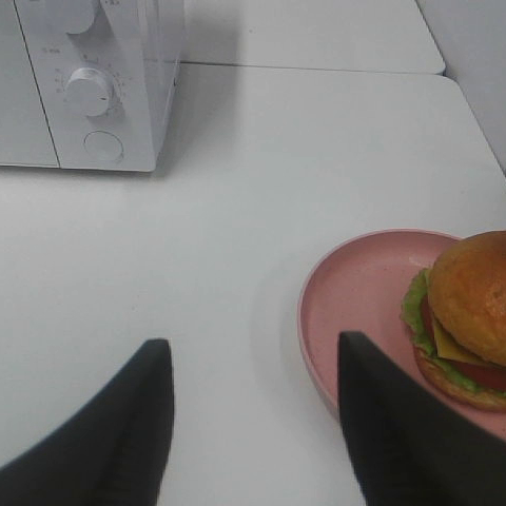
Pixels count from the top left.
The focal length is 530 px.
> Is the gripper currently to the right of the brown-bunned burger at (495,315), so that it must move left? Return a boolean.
false
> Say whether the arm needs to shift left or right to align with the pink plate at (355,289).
right
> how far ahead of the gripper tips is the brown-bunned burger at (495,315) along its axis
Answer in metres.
0.178 metres
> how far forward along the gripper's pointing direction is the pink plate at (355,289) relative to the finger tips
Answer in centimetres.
28.7 centimetres
